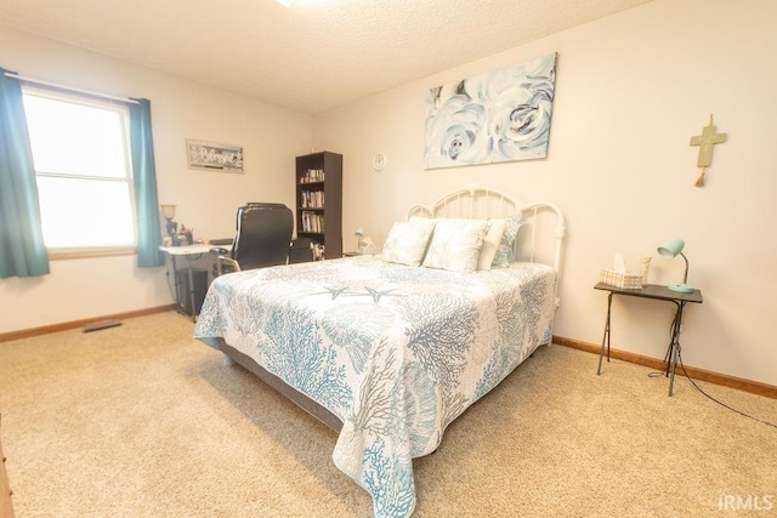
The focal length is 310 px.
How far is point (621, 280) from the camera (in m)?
2.037
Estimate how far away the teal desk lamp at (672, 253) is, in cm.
195.3
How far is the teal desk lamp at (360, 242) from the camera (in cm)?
386.3
